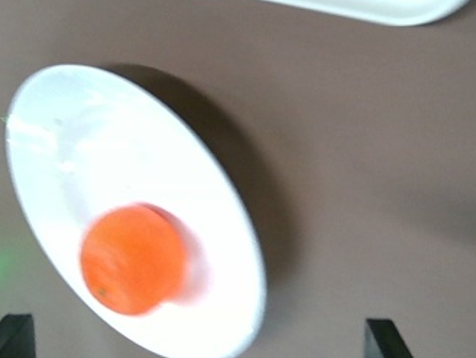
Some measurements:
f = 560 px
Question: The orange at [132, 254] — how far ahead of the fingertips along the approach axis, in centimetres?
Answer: 17.9 cm

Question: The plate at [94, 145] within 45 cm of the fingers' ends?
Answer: Yes

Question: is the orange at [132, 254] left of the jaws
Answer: Yes

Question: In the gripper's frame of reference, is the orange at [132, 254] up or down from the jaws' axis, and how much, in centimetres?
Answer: 4.0 cm down

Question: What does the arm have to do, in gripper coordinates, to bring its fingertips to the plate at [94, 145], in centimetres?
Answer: 8.7 cm left / 2.1 cm up / 22.4 cm forward

